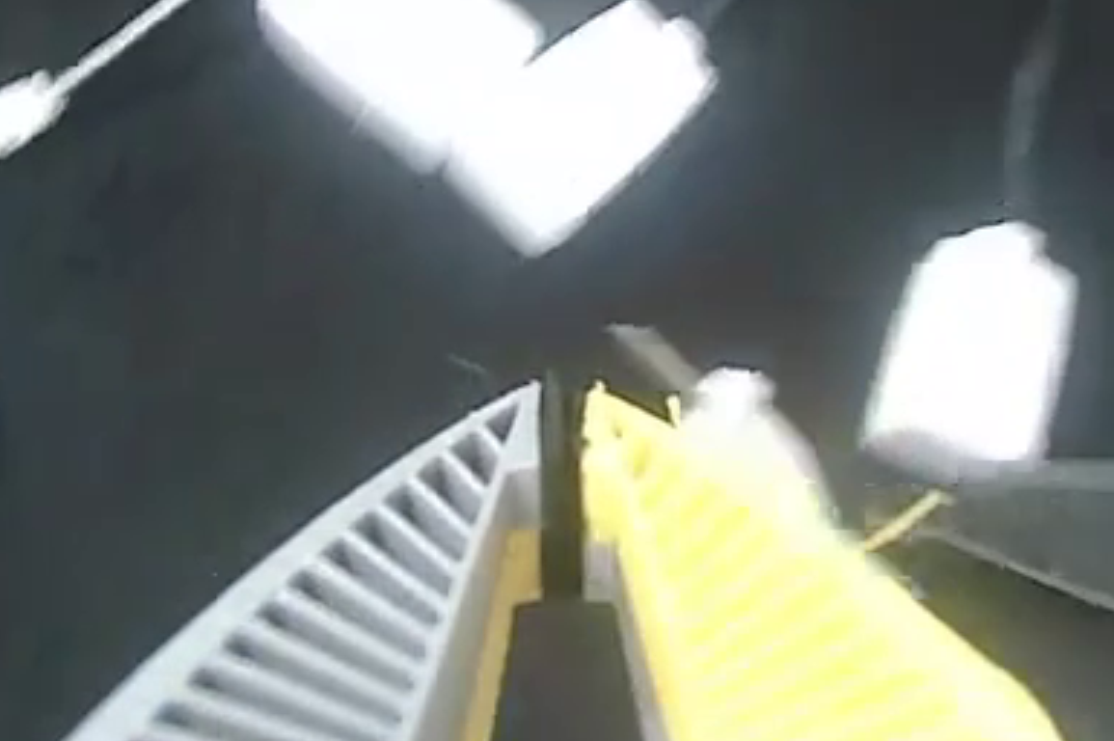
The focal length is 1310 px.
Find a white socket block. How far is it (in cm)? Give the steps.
Position in the image: (962, 403)
Edge pixels: (889, 333), (1062, 371)
Apparent span = √((1062 - 889)² + (371 - 333)²) = 177 px
Physical span ≈ 3.8 cm
Depth = focal length × physical span / apparent span = 1310 × 3.8 / 177 = 28.1 cm
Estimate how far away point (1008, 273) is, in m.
0.29
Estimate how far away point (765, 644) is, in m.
0.09
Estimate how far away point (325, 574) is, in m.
0.10
